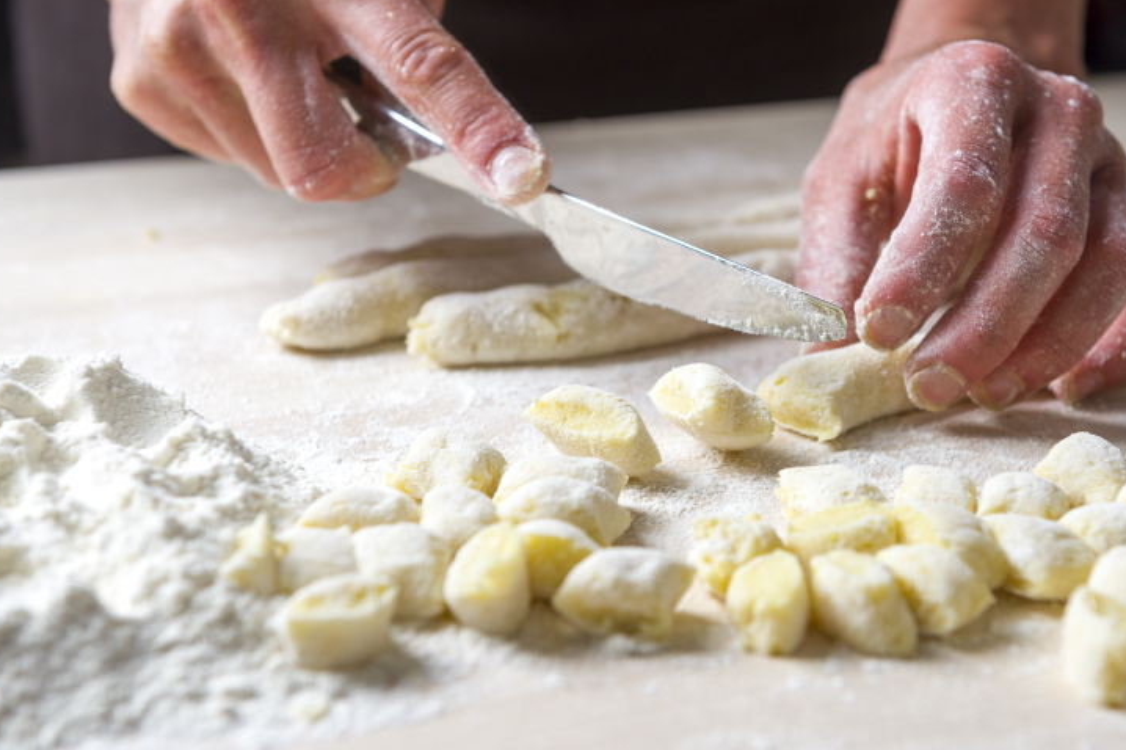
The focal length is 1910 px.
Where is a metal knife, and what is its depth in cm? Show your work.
Position in the image: (610, 237)
Endpoints: (328, 72), (841, 336)
Size in the image = sqrt((841 - 328)**2 + (336 - 72)**2) = 577 px
Actual size ~ 14.3 cm
Distance = focal length * actual size / size in the image = 1910 * 14.3 / 577 = 47.3 cm
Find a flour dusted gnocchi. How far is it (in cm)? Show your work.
Position in the image: (624, 593)
Endpoints: (552, 601), (687, 586)
Size in the image = sqrt((687 - 552)**2 + (601 - 586)**2) = 136 px
Actual size ~ 2.7 cm
Distance = focal length * actual size / size in the image = 1910 * 2.7 / 136 = 37.9 cm
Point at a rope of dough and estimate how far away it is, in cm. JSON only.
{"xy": [880, 375], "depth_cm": 46.5}
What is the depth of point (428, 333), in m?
0.49
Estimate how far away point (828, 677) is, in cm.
37.7
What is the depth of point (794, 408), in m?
0.46
